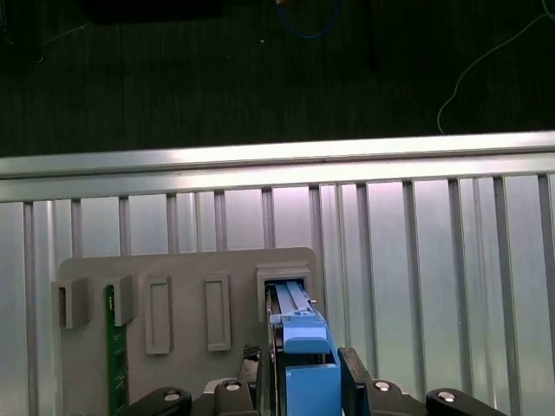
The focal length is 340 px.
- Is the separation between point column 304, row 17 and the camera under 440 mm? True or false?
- False.
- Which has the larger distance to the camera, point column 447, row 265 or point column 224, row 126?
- Point column 224, row 126.
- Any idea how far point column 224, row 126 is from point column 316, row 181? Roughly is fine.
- 831 mm.
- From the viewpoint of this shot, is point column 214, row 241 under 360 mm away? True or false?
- True.
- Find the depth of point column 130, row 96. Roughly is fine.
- 1056 mm.
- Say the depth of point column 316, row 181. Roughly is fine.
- 286 mm.
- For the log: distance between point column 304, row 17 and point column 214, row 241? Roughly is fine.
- 1045 mm.
